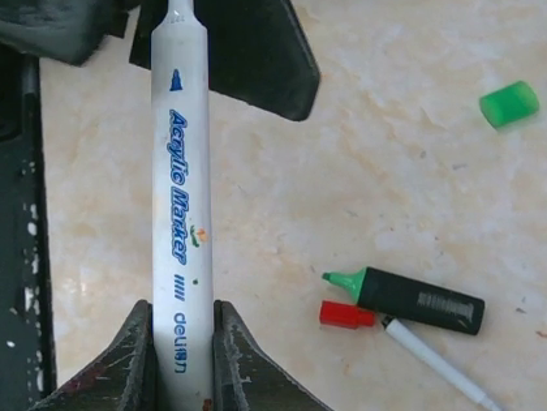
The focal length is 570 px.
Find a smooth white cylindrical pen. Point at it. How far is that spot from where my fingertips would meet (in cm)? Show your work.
Where the fingertips would meet: at (191, 315), depth ~ 14.9 cm
Smooth white cylindrical pen: at (180, 226), depth ~ 11.9 cm
Forward = object depth - fingertip depth = 11.9 - 14.9 = -3.0 cm
Right of the fingertips ~ -0.1 cm
Down from the fingertips ~ -2.3 cm
Straight-line distance = sqrt(forward**2 + right**2 + down**2) = sqrt((-3.0)**2 + (-0.1)**2 + (-2.3)**2) = 3.8 cm
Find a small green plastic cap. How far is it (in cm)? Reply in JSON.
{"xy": [511, 103], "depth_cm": 39.3}
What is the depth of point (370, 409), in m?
0.341
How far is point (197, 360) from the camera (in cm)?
11.8
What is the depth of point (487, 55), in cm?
42.8
